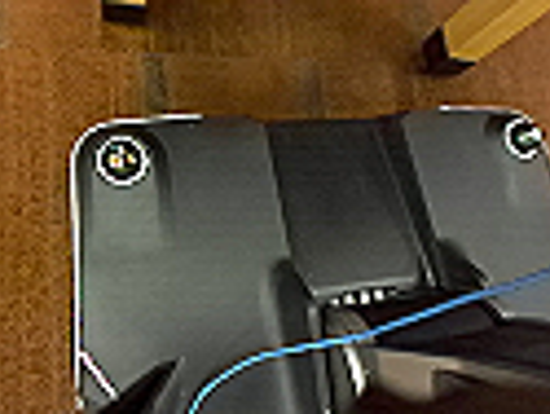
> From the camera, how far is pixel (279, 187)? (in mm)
about 514 mm
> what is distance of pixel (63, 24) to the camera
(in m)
about 0.726 m
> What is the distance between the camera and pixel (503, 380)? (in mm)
about 266 mm
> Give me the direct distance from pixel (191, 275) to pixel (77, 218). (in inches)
about 5.4 in
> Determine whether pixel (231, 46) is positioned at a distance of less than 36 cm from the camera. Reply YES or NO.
NO
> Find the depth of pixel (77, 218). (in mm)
about 410 mm
